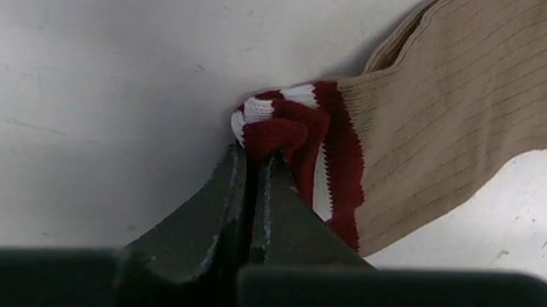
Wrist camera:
> Is the separation between the tan fabric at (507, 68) and the tool tip below 0.048 meters?
nope
